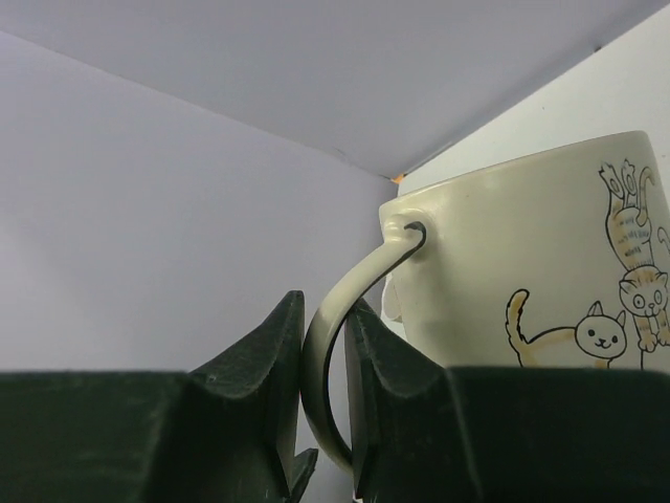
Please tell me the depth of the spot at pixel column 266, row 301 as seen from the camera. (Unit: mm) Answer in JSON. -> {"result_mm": 852}
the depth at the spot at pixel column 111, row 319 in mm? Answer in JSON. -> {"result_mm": 724}
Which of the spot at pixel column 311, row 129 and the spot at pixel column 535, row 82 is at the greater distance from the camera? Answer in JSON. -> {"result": "spot at pixel column 311, row 129"}
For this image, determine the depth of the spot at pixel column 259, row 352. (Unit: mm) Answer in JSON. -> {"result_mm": 88}
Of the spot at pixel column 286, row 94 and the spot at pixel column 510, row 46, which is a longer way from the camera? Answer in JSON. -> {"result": "spot at pixel column 286, row 94"}
